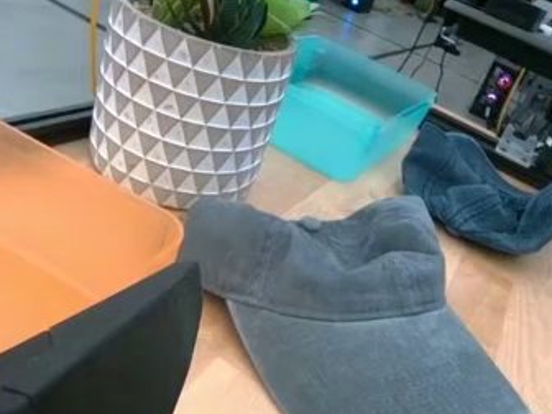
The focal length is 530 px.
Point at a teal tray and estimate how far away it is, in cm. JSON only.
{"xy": [337, 133], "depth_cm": 49.9}
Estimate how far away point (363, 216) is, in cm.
40.5
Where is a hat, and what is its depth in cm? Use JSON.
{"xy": [391, 391], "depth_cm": 26.0}
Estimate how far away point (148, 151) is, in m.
0.354
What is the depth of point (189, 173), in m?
0.364
